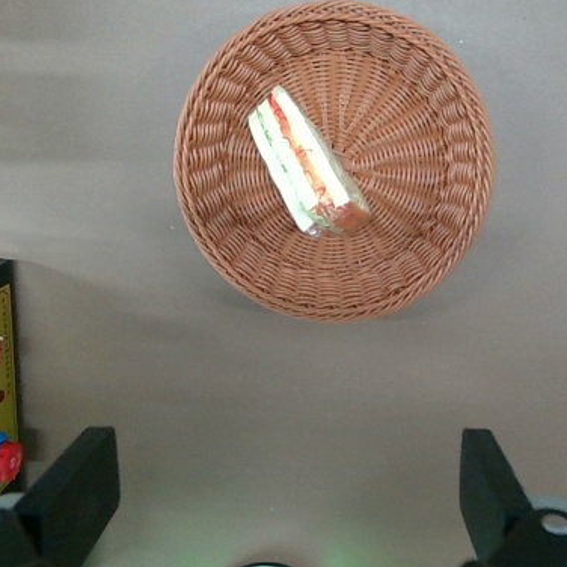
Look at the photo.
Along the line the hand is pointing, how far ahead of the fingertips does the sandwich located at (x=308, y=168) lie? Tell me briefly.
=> 343 mm along the approach axis.
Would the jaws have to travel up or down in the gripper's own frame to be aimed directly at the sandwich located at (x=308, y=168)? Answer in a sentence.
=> Move up.
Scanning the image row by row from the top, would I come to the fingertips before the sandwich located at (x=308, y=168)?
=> No.
